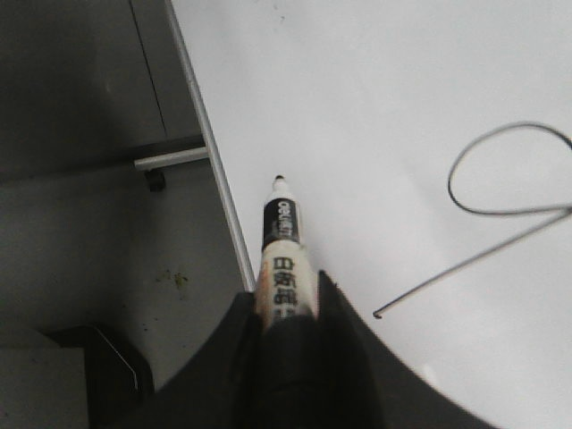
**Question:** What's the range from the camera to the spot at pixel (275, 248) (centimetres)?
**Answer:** 14.1

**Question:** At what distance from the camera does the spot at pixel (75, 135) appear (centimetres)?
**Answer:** 112.1

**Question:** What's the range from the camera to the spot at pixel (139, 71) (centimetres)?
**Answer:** 94.8

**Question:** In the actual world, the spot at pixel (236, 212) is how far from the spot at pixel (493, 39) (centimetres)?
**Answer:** 28.4

